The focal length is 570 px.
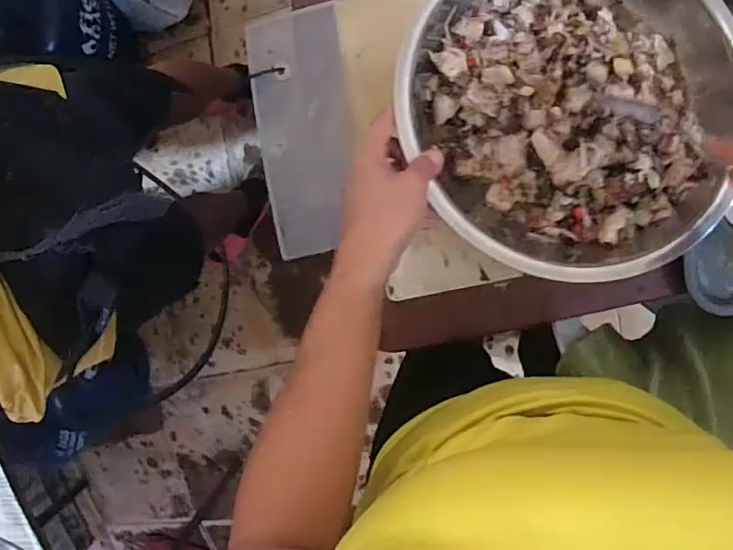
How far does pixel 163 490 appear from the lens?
150.3cm

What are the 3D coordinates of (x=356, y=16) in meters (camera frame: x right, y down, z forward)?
(-0.020, -0.248, 0.514)

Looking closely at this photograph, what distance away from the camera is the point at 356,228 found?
0.37 m

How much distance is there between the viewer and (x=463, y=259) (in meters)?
0.54

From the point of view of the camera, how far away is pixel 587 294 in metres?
0.50

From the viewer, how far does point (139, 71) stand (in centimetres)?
62.1

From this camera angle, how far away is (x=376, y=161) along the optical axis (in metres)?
0.39

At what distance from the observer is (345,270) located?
37.2 cm

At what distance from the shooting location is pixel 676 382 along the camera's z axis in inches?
19.49

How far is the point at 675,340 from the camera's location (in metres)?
0.55
